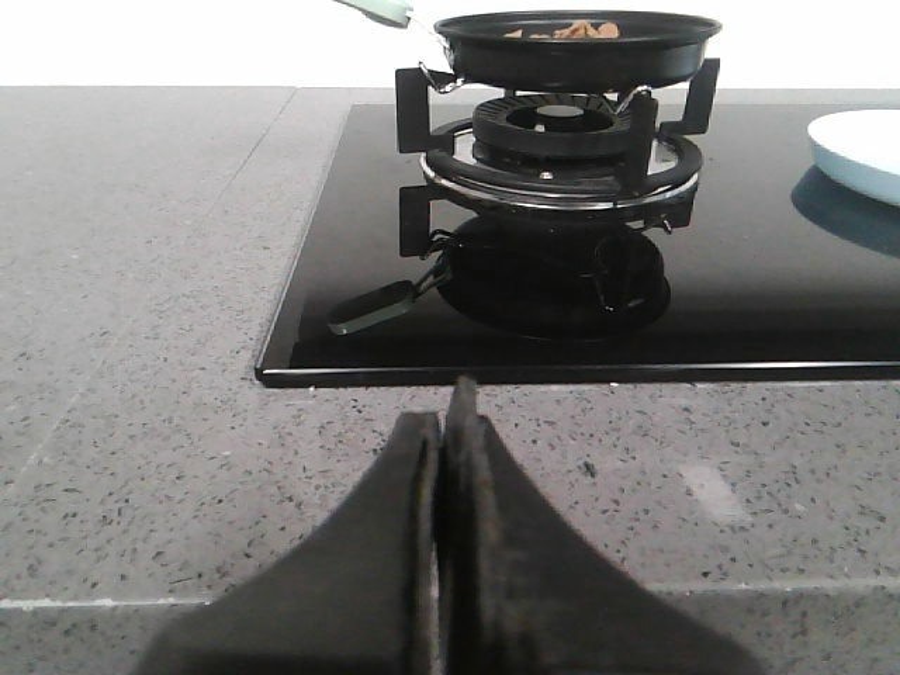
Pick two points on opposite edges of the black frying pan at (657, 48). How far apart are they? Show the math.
True span ≈ 13.7 cm
Edges: (447, 52), (703, 52)
Span in pixels = 703 - 447 = 256 px
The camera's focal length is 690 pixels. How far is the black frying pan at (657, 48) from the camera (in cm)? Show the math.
Depth = focal length · true span / span in pixels = 690 · 13.7 / 256 = 36.9 cm
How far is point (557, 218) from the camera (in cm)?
37.1
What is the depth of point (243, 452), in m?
0.212
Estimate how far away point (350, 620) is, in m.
0.059
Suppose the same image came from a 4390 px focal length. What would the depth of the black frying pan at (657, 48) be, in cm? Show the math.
Depth = focal length · true span / span in pixels = 4390 · 13.7 / 256 = 234.9 cm
